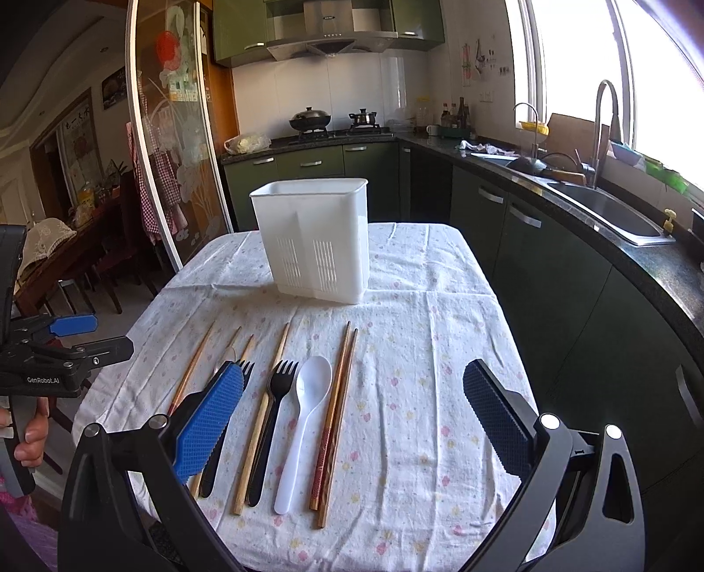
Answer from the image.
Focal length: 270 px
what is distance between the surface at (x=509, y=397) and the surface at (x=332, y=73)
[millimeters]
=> 2538 mm.
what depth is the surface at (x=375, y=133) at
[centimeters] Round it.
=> 178 cm.
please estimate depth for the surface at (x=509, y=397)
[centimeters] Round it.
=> 8 cm.
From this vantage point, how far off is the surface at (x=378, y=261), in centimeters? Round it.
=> 46 cm.
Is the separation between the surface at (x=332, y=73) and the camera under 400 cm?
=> Yes.
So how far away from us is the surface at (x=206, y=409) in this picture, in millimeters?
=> 78 mm.
